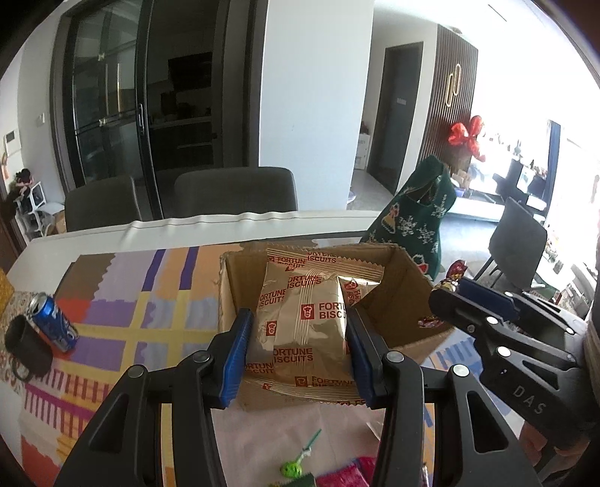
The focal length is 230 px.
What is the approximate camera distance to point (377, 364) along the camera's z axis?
7.4 centimetres

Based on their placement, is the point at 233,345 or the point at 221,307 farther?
the point at 221,307

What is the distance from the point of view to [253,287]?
0.294 metres

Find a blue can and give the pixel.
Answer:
(51, 318)

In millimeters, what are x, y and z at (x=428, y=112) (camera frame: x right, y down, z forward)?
(1362, -1483, 1770)

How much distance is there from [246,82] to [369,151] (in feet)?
8.943

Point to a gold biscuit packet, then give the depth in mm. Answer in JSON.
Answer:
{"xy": [304, 326], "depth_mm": 94}

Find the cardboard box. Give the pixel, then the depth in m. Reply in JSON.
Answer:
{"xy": [405, 300], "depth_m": 0.285}

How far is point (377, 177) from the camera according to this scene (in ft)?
10.582

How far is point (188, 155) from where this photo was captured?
2.792m

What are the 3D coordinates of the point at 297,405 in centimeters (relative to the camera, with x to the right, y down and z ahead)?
(0.0, 19.9, 25.6)

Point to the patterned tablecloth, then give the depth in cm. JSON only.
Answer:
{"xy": [124, 330], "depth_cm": 30.4}

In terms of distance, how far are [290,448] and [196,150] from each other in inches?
133.14

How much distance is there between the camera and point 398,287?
0.983ft

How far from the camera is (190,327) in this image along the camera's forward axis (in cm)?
33.5

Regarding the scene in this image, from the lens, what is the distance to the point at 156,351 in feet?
0.950

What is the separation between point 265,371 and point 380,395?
5.0 centimetres

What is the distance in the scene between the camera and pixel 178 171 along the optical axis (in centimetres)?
281.8

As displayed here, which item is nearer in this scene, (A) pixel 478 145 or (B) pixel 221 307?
(B) pixel 221 307

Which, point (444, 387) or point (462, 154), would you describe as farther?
point (462, 154)
